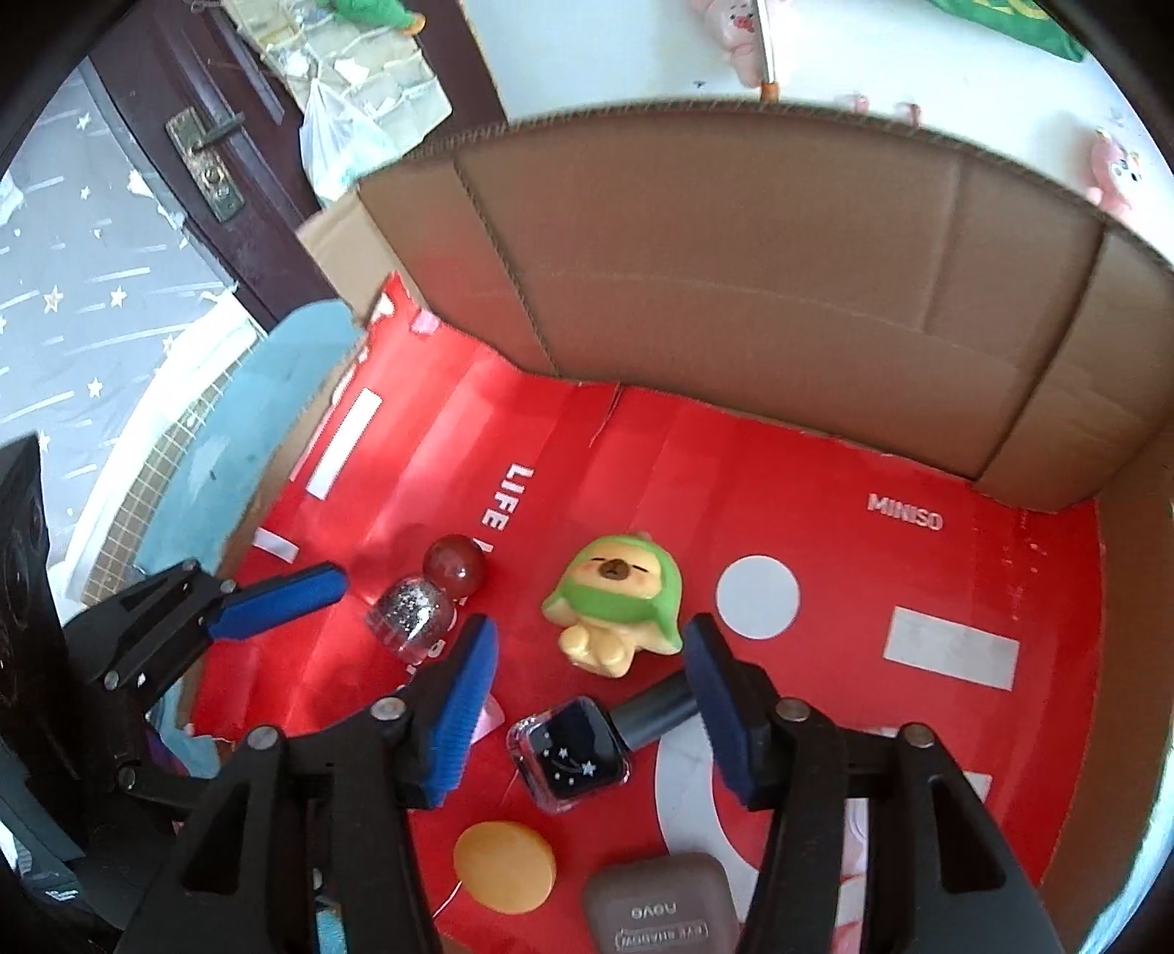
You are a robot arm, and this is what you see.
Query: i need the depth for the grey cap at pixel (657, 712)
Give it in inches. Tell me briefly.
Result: The grey cap at pixel (657, 712) lies at roughly 5.1 inches from the camera.
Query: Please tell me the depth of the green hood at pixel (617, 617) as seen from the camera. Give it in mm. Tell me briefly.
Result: From the viewpoint of this photo, the green hood at pixel (617, 617) is 131 millimeters away.
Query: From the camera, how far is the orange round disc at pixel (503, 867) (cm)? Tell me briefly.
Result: The camera is separated from the orange round disc at pixel (503, 867) by 11.4 centimeters.
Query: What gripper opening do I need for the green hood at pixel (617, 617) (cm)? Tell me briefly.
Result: The real-world width of the green hood at pixel (617, 617) is close to 4.1 centimeters.
